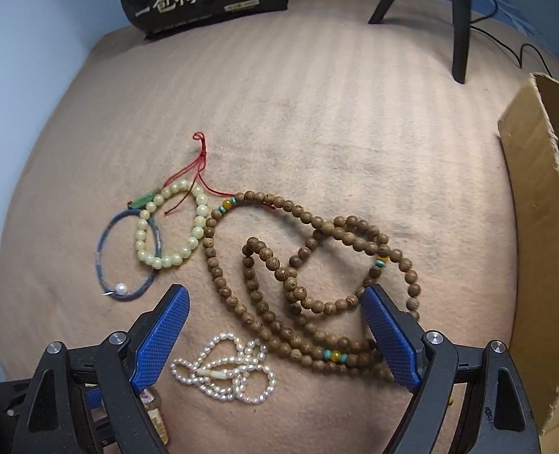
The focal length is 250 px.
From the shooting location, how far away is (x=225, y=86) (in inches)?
7.55

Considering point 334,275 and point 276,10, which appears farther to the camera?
point 276,10

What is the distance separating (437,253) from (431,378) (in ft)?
0.280

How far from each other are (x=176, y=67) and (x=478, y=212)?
0.316 m

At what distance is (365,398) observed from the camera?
4.05 inches

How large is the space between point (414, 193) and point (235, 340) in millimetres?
132

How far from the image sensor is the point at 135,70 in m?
0.251

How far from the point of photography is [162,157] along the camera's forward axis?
18.1 cm

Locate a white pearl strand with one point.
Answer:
[228, 371]

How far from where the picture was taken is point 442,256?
116mm

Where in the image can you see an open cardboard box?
(547, 254)

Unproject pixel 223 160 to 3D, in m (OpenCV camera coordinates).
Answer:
(-0.039, -0.046, 0.165)

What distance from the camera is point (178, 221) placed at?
0.519ft

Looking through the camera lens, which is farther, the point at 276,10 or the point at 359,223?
the point at 276,10

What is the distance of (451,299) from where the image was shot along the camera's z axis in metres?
0.108

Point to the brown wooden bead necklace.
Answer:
(305, 270)

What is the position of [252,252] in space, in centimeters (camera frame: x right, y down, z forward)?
(-1.5, 1.4, 13.4)

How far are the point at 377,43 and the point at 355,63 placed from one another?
4.8 cm

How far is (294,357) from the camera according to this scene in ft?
0.372

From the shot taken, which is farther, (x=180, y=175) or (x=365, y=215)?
(x=180, y=175)
